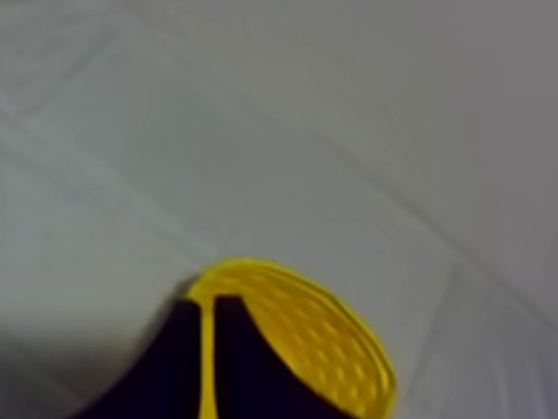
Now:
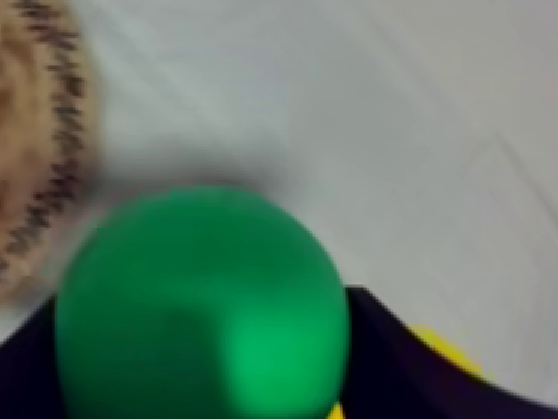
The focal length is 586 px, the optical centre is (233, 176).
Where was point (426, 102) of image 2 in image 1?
[232, 112]
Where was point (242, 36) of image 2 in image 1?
[79, 88]
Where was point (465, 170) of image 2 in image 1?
[276, 156]
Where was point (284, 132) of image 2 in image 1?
[123, 153]
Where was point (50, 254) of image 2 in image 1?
out of view
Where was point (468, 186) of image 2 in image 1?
[281, 168]
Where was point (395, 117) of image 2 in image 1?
[209, 127]
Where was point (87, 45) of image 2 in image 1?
out of view
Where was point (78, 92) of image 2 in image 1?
out of view
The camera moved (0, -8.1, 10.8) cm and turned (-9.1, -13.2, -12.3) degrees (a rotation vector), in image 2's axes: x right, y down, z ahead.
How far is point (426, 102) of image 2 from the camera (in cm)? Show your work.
Same point in image 1: (232, 112)
Lens distortion: too large to triangulate
Estimated depth: about 44.6 cm
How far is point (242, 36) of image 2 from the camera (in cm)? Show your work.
Same point in image 1: (79, 88)
Lens distortion: too large to triangulate
Estimated depth: about 42.3 cm
